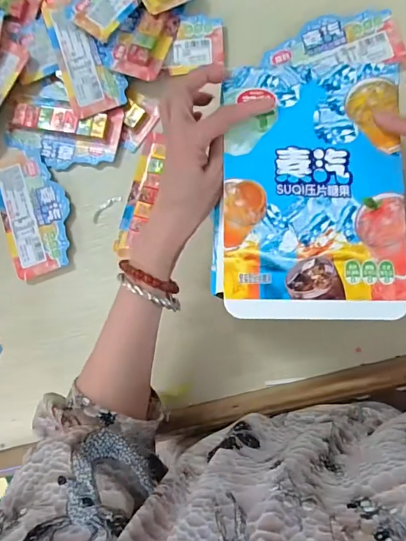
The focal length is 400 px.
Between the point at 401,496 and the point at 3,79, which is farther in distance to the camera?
the point at 3,79

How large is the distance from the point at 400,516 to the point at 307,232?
0.20m

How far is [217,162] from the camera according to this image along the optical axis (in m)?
0.33

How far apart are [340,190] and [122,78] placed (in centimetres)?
28.0

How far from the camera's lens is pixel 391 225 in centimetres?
32.6

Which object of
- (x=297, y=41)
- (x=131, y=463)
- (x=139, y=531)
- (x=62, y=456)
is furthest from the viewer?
(x=297, y=41)

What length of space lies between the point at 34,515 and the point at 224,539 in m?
0.14

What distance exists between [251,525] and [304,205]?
230 mm

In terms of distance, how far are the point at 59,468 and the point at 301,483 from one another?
165 mm

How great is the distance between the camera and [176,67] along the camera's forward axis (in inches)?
17.64

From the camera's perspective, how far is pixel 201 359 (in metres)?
0.44

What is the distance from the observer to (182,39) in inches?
17.73

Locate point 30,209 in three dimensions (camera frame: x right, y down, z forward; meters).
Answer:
(-0.197, -0.070, 0.455)

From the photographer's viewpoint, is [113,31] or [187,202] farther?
[113,31]

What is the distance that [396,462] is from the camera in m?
0.23

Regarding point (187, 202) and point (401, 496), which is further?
point (187, 202)

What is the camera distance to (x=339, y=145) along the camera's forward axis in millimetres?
333

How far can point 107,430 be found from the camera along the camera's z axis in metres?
0.30

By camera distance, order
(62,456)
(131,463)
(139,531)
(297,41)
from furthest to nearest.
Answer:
(297,41) → (131,463) → (62,456) → (139,531)

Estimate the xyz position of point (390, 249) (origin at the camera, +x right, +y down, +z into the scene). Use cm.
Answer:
(15.4, -1.7, 32.4)

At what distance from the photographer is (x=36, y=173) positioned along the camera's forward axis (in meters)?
0.46

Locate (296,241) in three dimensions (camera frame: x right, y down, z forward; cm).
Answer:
(7.6, -2.3, 32.1)

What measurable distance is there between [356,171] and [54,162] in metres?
0.33
